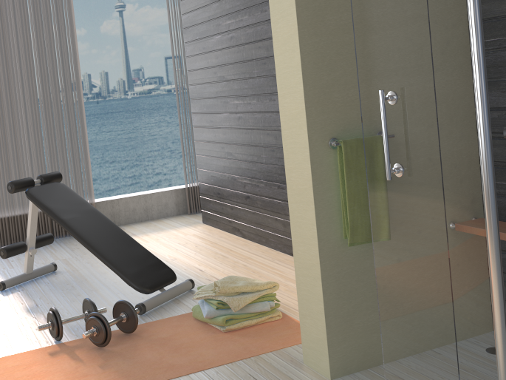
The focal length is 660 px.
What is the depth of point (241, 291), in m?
3.42
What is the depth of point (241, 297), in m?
3.47
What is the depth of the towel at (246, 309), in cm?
349.7
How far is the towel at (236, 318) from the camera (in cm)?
347.5
